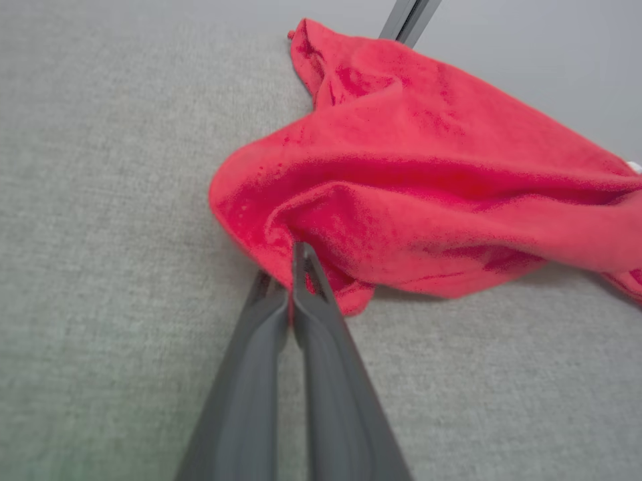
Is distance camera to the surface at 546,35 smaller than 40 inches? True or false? True.
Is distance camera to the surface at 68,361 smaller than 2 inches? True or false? False.
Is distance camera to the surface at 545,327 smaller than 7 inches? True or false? True.
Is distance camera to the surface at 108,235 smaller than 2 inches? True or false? False.
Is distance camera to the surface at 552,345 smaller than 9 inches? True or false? True.
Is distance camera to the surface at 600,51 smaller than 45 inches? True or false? True.
